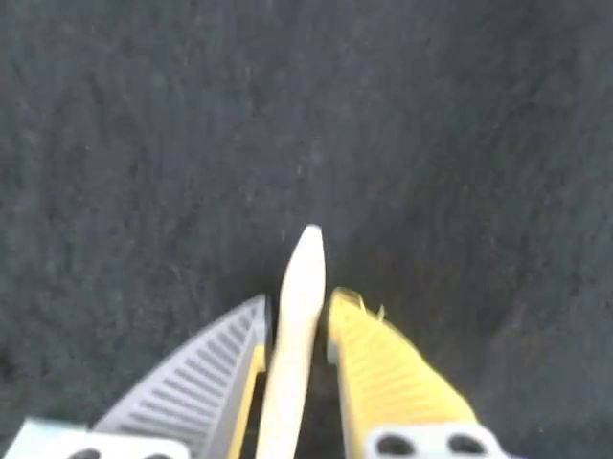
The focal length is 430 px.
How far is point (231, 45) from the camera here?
10.3cm

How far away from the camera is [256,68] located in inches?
4.27

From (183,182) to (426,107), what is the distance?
0.07 metres

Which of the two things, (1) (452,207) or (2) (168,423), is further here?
(1) (452,207)

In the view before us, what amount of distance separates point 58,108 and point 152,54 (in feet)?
0.08

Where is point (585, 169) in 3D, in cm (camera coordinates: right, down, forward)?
(9.1, -1.7, 13.7)

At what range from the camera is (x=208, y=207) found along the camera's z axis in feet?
0.38

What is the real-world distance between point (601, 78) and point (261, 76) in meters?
0.10

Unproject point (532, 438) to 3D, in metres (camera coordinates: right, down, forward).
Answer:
(0.090, 0.082, 0.167)

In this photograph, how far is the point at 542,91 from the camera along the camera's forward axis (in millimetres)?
126

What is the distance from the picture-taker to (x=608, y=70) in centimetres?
12.7

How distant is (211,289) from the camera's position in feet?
0.41

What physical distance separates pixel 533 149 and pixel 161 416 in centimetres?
12.3

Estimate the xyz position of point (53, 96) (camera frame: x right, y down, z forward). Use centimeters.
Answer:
(-5.6, -3.0, 10.1)

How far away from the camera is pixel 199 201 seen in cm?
11.6

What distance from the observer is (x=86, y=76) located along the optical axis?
102mm

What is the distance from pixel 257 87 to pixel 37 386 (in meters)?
0.10

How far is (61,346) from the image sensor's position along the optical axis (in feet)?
0.39

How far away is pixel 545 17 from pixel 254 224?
0.10m

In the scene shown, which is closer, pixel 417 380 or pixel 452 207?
pixel 417 380

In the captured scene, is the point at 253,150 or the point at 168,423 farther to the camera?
the point at 253,150
